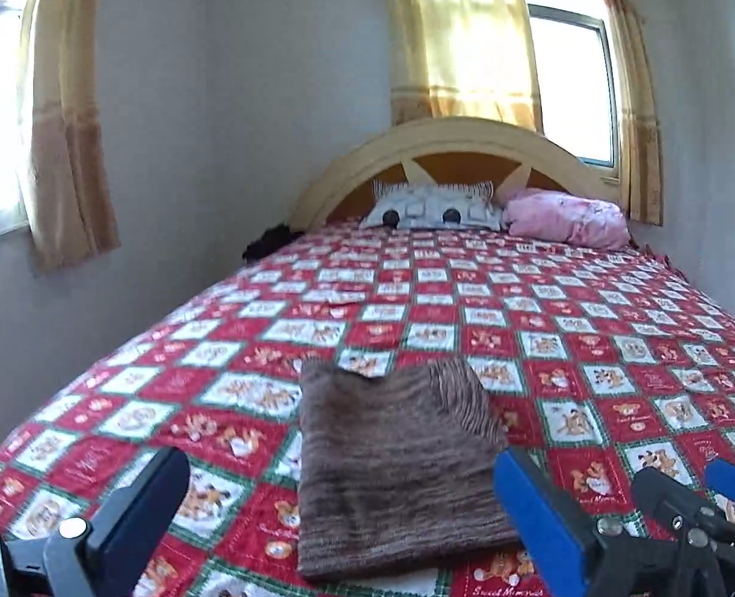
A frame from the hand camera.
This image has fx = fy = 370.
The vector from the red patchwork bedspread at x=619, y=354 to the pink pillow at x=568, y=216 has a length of 1.044 m.
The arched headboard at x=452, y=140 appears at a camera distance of 1.716 m.
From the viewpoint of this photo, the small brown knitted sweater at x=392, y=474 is 0.283 m away.
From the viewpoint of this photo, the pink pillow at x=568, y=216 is 1.362 m away.
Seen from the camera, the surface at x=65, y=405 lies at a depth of 0.409 m.
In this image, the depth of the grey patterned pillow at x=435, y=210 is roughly 1.575 m.
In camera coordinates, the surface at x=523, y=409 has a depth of 0.406 m.
